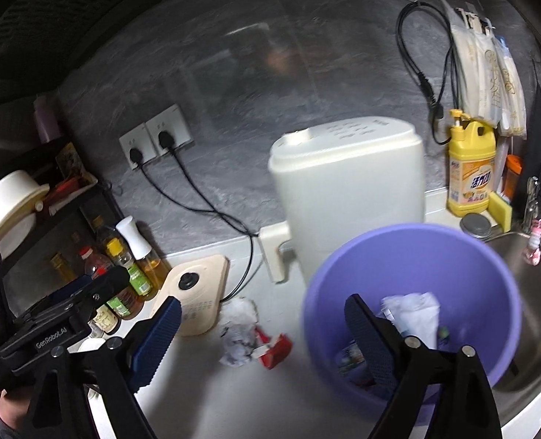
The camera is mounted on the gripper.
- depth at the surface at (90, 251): 0.40 m.
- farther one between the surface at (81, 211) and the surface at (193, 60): The surface at (81, 211).
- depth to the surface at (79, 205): 0.39 m.
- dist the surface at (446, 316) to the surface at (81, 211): 0.86 m.
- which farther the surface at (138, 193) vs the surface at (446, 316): The surface at (138, 193).
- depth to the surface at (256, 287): 0.45 m.
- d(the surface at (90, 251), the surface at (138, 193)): 0.19 m.
